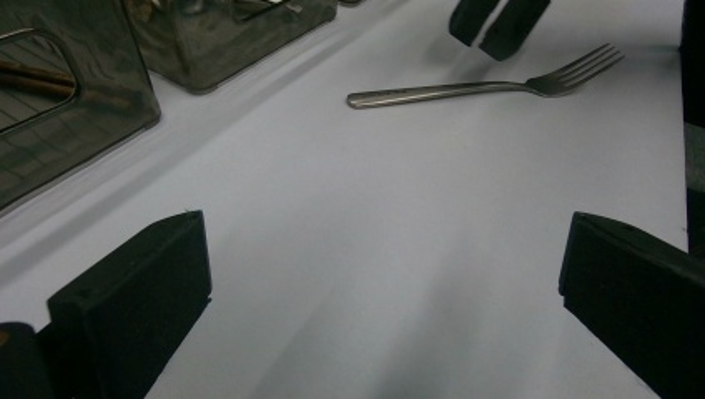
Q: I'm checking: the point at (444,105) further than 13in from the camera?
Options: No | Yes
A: No
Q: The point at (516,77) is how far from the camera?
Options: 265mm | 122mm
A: 265mm
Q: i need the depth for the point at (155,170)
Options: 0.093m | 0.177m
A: 0.177m
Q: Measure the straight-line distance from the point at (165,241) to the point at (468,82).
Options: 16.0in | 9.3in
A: 9.3in
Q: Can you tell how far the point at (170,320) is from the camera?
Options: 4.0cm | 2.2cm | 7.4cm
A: 7.4cm
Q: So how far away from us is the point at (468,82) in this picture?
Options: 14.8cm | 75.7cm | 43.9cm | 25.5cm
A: 25.5cm
